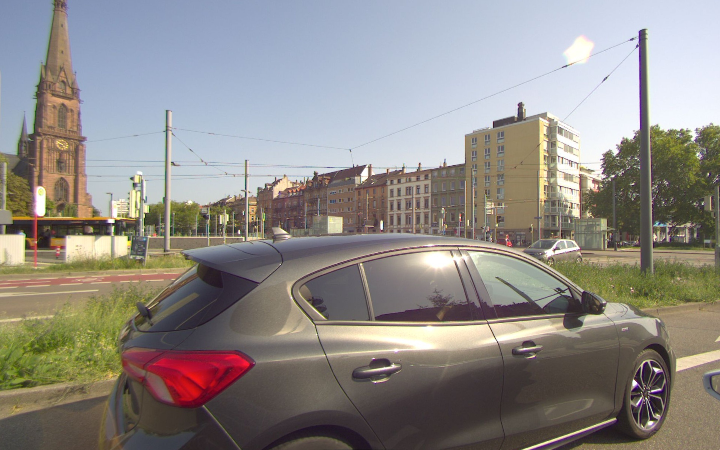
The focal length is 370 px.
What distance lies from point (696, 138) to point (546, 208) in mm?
25512

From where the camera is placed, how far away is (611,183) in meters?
64.8

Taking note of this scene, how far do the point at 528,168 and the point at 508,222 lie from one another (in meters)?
10.5

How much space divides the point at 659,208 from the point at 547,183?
57.2 ft

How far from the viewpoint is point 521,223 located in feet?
228

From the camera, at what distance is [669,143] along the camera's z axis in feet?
185

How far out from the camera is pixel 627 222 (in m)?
57.9

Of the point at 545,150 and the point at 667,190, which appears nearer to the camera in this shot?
the point at 667,190

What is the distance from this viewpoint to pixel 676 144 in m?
57.3

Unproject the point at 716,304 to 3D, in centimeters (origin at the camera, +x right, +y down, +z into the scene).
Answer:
(747, 155, 780)

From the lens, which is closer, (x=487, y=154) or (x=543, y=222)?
(x=543, y=222)

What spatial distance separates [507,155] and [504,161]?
1257mm

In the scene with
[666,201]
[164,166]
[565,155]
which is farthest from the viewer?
[565,155]

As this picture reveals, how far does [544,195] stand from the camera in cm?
6970

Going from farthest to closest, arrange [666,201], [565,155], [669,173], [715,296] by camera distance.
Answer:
[565,155]
[666,201]
[669,173]
[715,296]

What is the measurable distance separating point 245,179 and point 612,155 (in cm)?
6850

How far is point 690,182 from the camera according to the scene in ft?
187

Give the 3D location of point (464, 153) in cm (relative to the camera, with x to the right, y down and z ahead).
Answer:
(2183, -1517, 7898)

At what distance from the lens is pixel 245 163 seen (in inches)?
1144

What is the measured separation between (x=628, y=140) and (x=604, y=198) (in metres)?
9.97

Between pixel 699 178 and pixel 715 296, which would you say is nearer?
pixel 715 296

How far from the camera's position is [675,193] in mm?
64006

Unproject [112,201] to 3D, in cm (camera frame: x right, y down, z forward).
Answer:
(-2061, -206, 3043)
